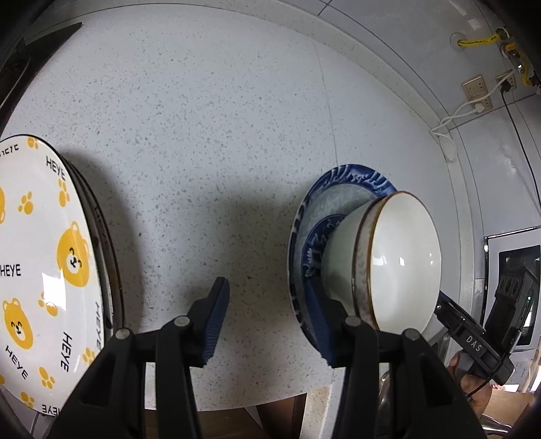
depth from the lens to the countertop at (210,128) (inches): 6.0
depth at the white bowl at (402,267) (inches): 5.9
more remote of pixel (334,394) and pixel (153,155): pixel (334,394)
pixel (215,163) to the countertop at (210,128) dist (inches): 1.3
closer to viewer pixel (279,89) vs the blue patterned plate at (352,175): blue patterned plate at (352,175)
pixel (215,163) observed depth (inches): 5.9
